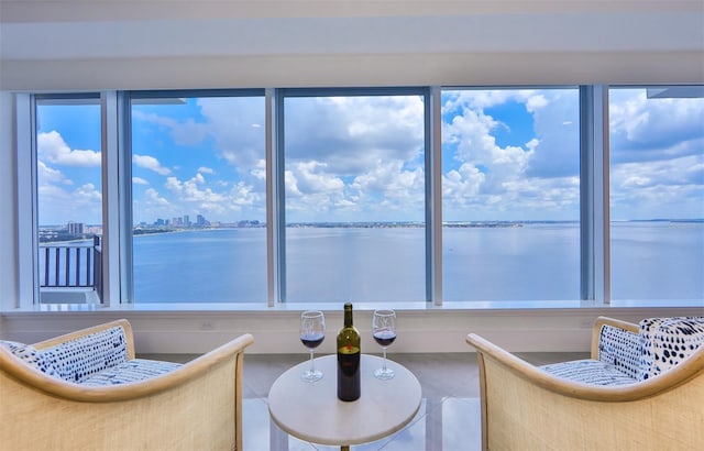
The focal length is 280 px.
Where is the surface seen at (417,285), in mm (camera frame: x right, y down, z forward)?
(638, 584, 2729)

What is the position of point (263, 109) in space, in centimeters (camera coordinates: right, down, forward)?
(-84, -110, 266)

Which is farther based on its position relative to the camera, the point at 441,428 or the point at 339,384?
the point at 441,428

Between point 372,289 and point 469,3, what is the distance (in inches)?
94.9

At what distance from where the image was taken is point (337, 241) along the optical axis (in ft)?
9.84

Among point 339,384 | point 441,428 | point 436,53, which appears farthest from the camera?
point 436,53

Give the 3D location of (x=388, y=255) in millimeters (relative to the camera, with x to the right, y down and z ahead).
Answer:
(384, 315, 2916)

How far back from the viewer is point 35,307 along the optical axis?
2553 mm

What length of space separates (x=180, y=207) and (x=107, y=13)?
1566 millimetres

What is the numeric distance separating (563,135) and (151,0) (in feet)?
11.9

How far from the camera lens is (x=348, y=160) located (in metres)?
2.80

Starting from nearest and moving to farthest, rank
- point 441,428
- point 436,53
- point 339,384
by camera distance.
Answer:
point 339,384
point 441,428
point 436,53

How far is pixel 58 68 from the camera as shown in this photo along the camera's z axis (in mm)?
2449

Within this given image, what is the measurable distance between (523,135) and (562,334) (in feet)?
6.13

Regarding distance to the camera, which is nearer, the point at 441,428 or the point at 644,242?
the point at 441,428

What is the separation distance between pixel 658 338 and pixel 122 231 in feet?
12.4

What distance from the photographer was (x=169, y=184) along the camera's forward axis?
111 inches

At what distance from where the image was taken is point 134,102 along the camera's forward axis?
8.95ft

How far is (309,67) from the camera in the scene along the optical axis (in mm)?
2430

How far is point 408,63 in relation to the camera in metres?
2.41

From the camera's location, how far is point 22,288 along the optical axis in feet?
8.50

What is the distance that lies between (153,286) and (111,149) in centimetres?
136

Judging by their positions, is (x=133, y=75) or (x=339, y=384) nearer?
(x=339, y=384)
